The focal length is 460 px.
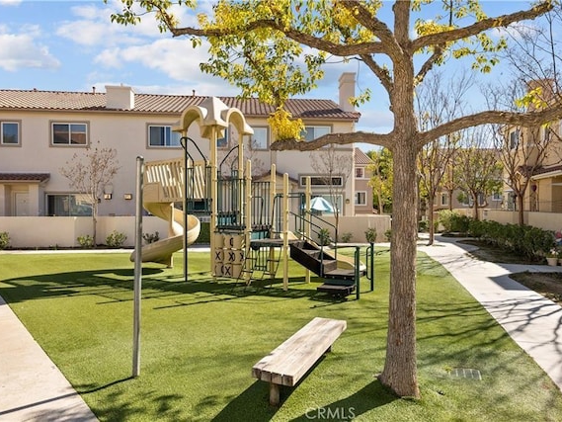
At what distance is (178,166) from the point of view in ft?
46.4

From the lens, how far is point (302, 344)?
5.40 metres

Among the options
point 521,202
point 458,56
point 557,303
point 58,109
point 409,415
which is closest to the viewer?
point 409,415

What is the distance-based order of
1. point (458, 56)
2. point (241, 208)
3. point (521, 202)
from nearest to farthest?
1. point (458, 56)
2. point (241, 208)
3. point (521, 202)

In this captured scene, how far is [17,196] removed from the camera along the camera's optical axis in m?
24.8

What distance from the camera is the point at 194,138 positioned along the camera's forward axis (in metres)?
26.9

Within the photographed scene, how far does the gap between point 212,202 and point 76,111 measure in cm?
1635

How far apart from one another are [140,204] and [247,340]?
2.82 meters

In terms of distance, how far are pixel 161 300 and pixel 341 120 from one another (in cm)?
1884

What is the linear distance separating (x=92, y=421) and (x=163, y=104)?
83.0 ft

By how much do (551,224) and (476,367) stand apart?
15.7 meters

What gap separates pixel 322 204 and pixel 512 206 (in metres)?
18.0

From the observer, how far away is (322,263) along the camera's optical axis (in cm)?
1090

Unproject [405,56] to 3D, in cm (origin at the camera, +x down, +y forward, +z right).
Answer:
(-166, 498, 134)

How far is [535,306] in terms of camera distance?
9385 mm

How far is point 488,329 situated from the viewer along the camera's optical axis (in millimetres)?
7663

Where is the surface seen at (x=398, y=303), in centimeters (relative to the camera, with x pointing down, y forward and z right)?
(101, 502, 128)

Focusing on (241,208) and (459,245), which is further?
(459,245)

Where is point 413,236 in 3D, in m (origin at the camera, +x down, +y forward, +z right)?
(0.28, 4.96, 1.42)

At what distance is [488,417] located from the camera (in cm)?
453

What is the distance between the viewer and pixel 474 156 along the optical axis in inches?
1297

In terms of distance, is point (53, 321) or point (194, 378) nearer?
point (194, 378)

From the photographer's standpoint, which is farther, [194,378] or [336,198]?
[336,198]
